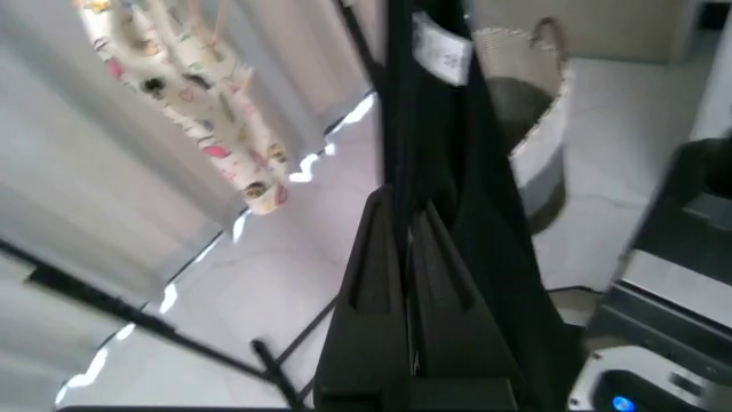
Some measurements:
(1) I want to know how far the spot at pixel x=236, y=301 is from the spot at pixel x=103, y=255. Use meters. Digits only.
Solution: 0.47
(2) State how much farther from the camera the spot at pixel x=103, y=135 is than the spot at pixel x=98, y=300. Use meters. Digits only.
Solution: 0.47
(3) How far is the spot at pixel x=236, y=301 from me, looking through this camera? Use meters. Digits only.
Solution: 1.36
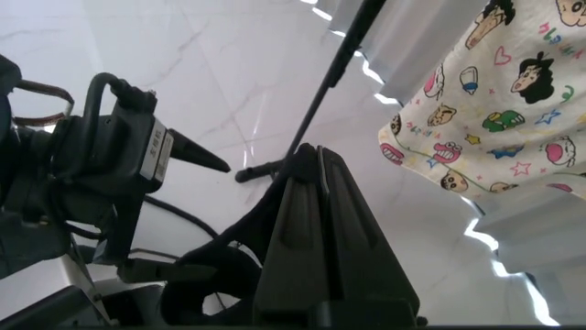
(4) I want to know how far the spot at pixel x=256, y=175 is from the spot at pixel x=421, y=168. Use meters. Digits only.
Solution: 0.70
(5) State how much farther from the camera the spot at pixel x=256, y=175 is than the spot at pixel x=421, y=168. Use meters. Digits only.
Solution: 0.60
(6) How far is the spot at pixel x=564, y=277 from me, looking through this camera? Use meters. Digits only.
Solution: 1.06
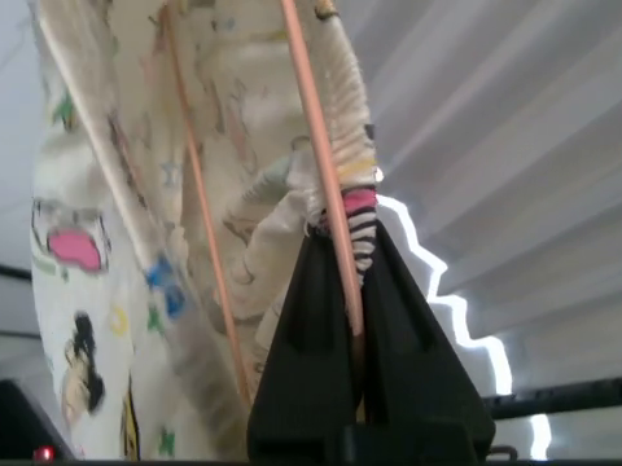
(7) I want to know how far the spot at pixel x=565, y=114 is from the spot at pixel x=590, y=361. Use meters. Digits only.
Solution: 0.72
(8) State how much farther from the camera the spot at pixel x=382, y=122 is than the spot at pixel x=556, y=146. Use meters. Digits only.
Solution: 0.38
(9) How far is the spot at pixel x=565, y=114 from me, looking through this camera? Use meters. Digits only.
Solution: 1.02
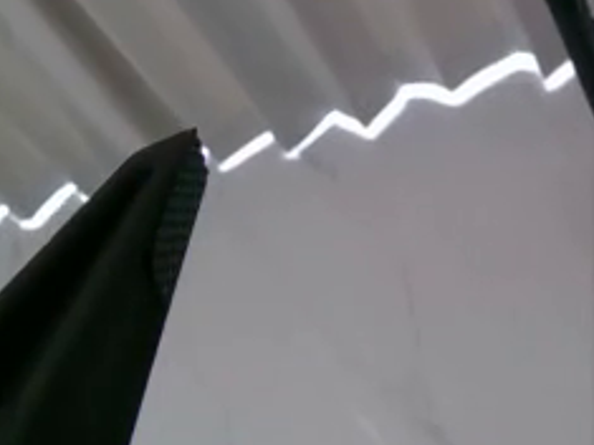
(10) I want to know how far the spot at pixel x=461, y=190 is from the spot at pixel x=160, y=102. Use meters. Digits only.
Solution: 0.65
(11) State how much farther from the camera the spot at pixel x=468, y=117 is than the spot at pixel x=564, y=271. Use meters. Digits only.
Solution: 0.28
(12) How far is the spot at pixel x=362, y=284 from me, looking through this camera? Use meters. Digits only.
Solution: 1.29
